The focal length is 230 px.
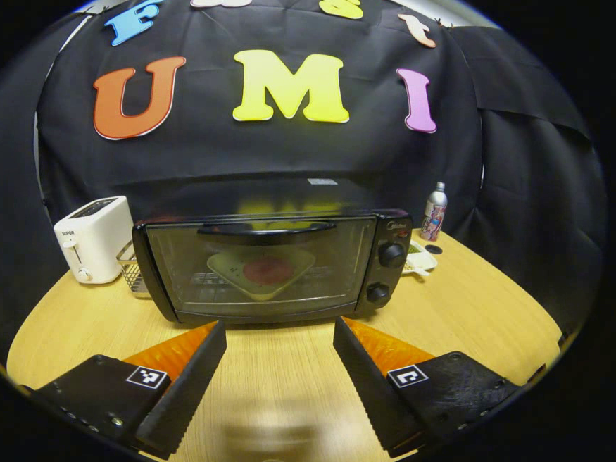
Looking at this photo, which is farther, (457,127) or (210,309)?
(457,127)

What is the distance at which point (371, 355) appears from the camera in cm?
9.7

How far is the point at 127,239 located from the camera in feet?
1.308

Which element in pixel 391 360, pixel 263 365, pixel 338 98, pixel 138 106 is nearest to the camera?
pixel 391 360

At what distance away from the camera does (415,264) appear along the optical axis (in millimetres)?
433

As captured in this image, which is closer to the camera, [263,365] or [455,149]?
[263,365]

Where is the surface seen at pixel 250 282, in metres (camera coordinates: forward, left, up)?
(0.245, 0.064, -0.067)

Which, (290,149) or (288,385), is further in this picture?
(290,149)

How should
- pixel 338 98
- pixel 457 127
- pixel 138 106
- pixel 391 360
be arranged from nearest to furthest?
pixel 391 360 < pixel 138 106 < pixel 338 98 < pixel 457 127

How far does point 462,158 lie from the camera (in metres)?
0.706

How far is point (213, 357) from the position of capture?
0.350 feet

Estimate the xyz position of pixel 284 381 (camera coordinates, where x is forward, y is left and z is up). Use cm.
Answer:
(20.9, 2.1, -20.1)

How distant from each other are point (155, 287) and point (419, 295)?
0.419m

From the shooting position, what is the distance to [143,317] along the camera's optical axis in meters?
0.263

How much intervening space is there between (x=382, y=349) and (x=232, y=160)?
1.841 feet

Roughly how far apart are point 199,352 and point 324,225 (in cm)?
16.9

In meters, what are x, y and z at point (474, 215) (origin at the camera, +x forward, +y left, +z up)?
(0.794, -0.738, 0.077)

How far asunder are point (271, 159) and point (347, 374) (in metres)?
0.552

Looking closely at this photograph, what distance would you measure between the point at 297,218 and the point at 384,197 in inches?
21.92

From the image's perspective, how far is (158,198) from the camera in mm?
496

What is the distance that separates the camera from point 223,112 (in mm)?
478

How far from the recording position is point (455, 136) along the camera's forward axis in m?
0.675

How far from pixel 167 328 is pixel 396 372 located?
12.70 inches
